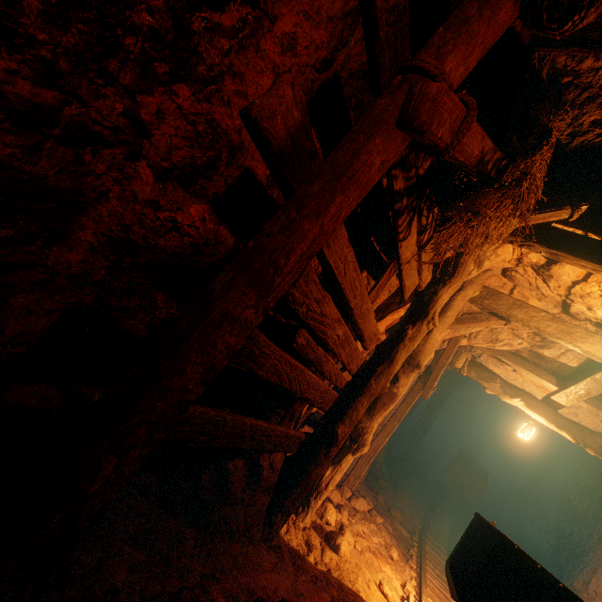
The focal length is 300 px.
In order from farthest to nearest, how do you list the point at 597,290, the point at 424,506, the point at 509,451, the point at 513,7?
the point at 509,451 > the point at 424,506 > the point at 597,290 > the point at 513,7

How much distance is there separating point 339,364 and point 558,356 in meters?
4.17

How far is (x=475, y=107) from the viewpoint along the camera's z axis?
1.41 meters

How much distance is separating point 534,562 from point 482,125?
3.45 m

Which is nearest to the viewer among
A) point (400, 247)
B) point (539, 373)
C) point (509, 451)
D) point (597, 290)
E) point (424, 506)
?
point (400, 247)

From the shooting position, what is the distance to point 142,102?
3.85 ft

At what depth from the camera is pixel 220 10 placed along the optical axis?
47.6 inches

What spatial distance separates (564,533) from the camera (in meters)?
8.78

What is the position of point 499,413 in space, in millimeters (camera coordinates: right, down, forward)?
(9816, 5546, 14852)

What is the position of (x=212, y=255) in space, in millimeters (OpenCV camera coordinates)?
(-487, -250, 1650)

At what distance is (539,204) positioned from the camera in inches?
112

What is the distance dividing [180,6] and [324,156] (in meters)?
1.02

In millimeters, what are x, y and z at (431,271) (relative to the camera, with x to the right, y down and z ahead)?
(1508, -343, 3484)

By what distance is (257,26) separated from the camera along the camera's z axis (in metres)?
1.34

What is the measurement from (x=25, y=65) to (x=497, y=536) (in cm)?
425

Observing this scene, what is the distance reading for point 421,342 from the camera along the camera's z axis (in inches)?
174

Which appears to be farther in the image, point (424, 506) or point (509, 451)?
point (509, 451)

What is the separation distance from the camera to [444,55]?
4.62 ft

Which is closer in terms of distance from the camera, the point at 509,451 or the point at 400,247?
the point at 400,247

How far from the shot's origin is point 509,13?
1.54 m

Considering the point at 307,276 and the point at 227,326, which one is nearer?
the point at 227,326

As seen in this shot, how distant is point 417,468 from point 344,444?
8.77 m

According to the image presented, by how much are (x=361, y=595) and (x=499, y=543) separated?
1770 mm
